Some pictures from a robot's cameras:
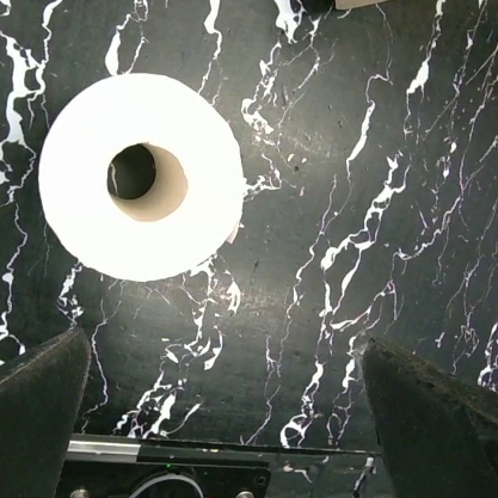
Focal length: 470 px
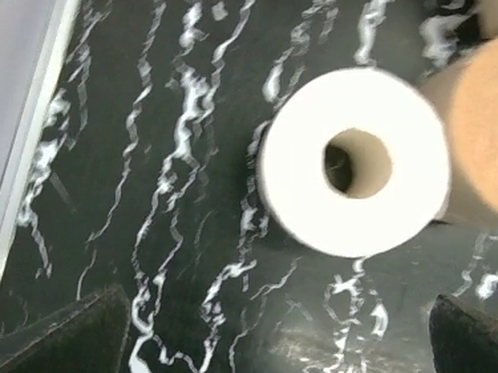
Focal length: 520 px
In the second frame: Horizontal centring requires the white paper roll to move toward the left.
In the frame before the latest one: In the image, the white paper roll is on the left.
